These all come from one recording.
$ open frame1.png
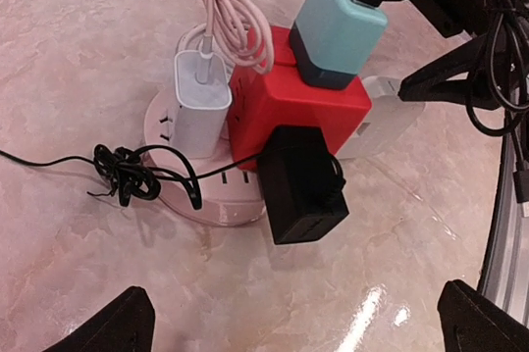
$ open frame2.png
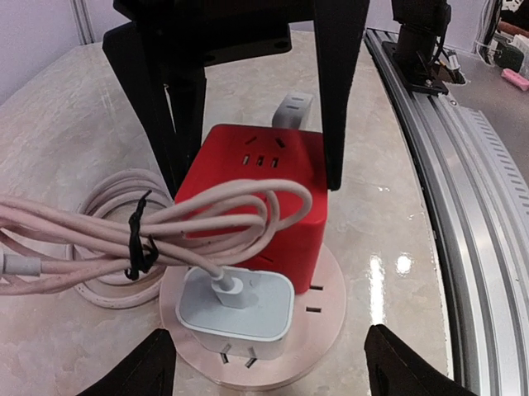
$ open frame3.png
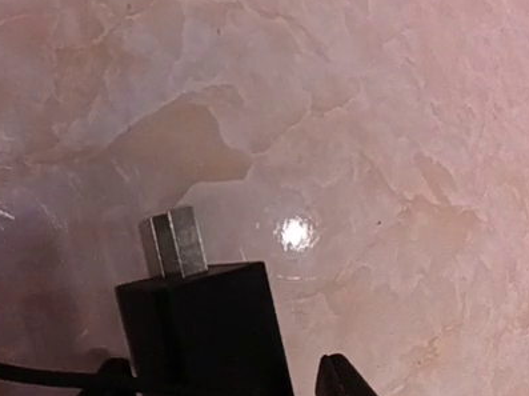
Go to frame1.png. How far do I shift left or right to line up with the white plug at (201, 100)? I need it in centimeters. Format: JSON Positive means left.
{"left_cm": 4}
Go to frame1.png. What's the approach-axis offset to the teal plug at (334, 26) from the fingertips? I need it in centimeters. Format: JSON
{"result_cm": 9}
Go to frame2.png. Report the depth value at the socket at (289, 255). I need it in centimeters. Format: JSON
{"result_cm": 12}
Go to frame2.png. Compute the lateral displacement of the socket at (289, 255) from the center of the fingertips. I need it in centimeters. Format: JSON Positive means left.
{"left_cm": -1}
